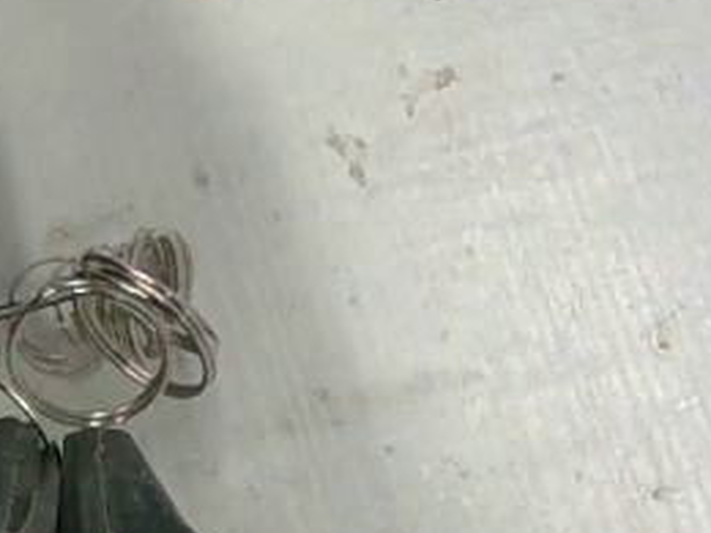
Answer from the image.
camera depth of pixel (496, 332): 0.252 m.
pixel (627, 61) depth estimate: 0.267 m.
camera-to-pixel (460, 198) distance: 0.262 m.
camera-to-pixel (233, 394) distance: 0.254 m.
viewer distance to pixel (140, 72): 0.280 m.
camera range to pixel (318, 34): 0.277 m.
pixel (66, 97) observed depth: 0.280 m.
